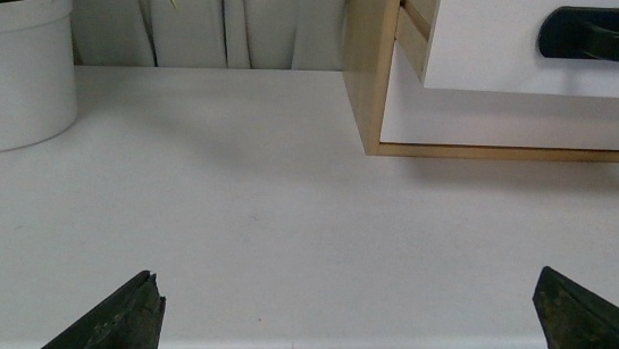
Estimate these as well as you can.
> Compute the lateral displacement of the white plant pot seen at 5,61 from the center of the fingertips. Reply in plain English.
The horizontal offset in the image from the tool tip to the white plant pot seen at 5,61 is 26.3 cm left.
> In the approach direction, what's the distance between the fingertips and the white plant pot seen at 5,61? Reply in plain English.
Along the tool axis, the white plant pot seen at 5,61 sits beyond the tool tip by 31.6 cm.
